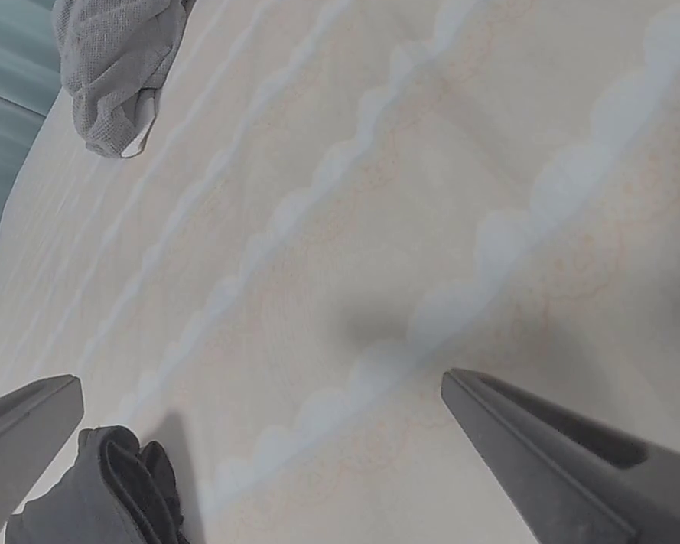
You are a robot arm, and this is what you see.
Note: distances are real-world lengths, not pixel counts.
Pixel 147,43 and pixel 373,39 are 27.6cm apart.
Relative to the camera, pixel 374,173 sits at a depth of 14.8cm.
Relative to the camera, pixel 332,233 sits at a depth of 15.5cm.
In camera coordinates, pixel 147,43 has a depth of 31.0cm.
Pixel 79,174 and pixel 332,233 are 44.9cm apart.
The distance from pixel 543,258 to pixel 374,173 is 6.8cm.
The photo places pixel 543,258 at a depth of 10.7cm.
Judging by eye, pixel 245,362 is 17.1cm from the camera.
